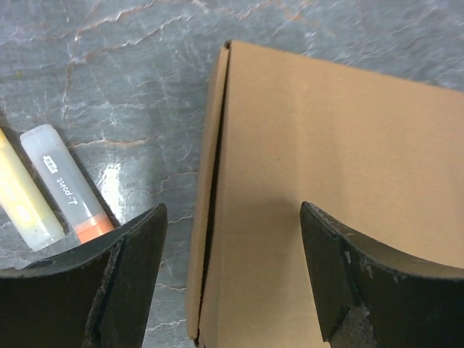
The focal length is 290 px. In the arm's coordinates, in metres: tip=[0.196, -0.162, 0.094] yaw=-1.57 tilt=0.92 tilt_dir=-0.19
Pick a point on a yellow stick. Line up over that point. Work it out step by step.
Yellow stick: pixel (22, 199)
Spot straight below the gripper: (232, 210)
Gap right in the image ~ -0.128 m
Gap up in the image ~ 0.003 m
Image right, in the arm's axes = (cos(yaw), sin(yaw)) = (cos(-1.57), sin(-1.57)) = (0.001, -1.000)
Image up, in the arm's axes = (-sin(yaw), cos(yaw)) = (1.000, 0.001)
Move = gap right * image right + gap up * image up = -0.128 * (0.001, -1.000) + 0.003 * (1.000, 0.001) = (0.003, 0.128) m
Target = tip + move = (0.196, -0.162) + (0.003, 0.128) = (0.199, -0.034) m
Length of the move = sqrt(0.003**2 + 0.128**2) = 0.128 m
Lined up before the move (within 0.02 m)? 0.128 >= 0.02, so no
